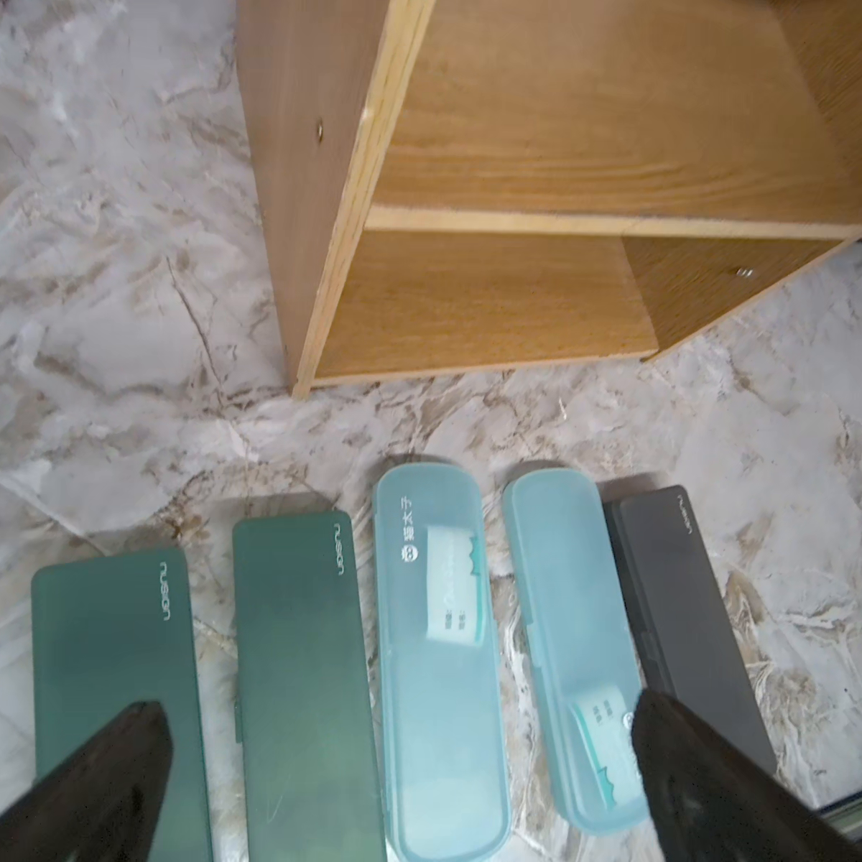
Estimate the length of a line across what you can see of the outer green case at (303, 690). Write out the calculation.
Physical size ≈ 6.7 cm
Opposite edges: (239, 696), (368, 685)
Apparent size = √((368 - 239)² + (696 - 685)²) = 129 px
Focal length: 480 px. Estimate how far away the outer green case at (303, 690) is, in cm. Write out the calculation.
Distance from the camera = focal length · physical size / apparent size = 480 · 6.7 / 129 = 24.9 cm
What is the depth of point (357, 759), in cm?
25.7
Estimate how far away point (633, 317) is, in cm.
40.9
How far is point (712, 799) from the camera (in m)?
0.071
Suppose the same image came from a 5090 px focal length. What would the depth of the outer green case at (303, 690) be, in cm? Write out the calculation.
Distance from the camera = focal length · physical size / apparent size = 5090 · 6.7 / 129 = 264.4 cm
